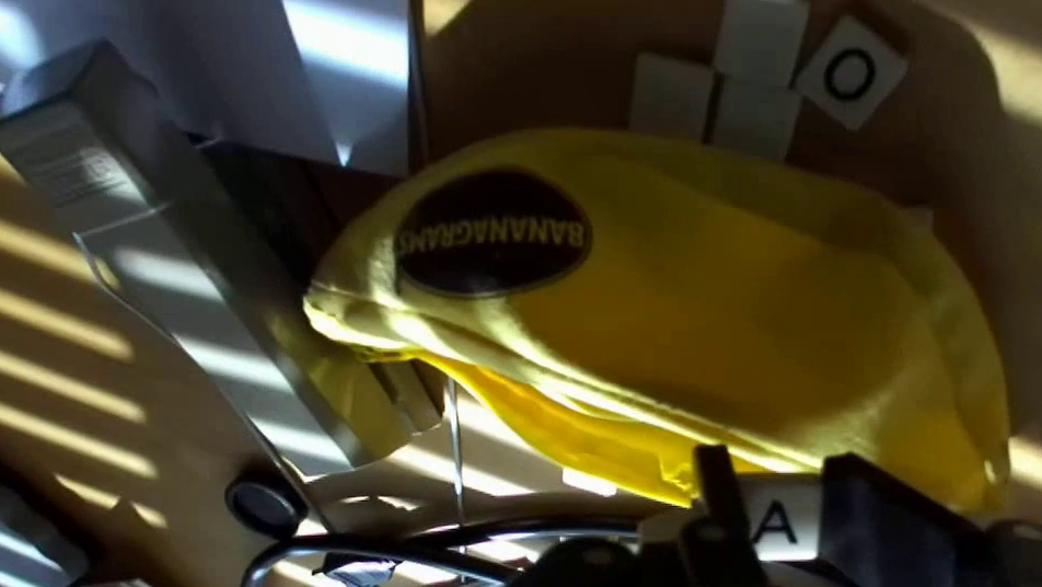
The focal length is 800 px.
<question>If the arm must stay on the far side of the tile at (x=852, y=72) from the yellow pouch at (x=672, y=295), which side of the tile at (x=852, y=72) should it be on, right or left?</question>
<answer>right</answer>
<question>For an arm entering from the left edge of the camera's view, which of the tile at (x=852, y=72) or the yellow pouch at (x=672, y=295) is first in line?</question>
<answer>the yellow pouch</answer>
<question>If the picture were mirrored top-to-bottom, would the yellow pouch at (x=672, y=295) then sit nearer the top edge than the tile at (x=852, y=72)?</question>
<answer>yes</answer>
